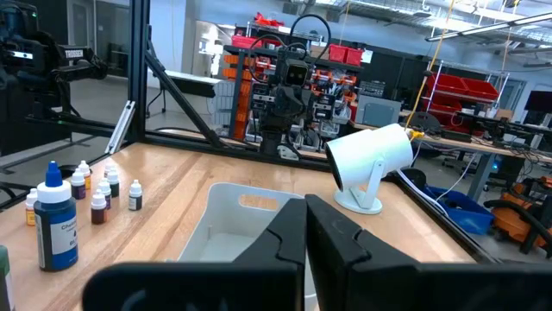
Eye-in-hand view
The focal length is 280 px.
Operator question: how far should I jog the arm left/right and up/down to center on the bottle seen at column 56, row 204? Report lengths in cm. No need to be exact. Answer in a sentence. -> For the TCP to aim directly at the bottle seen at column 56, row 204, the required in-plane correction is 24 cm left and 9 cm down.
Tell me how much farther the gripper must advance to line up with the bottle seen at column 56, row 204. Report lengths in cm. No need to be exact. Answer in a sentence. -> The axial distance from the jaws to the bottle seen at column 56, row 204 is 15 cm.
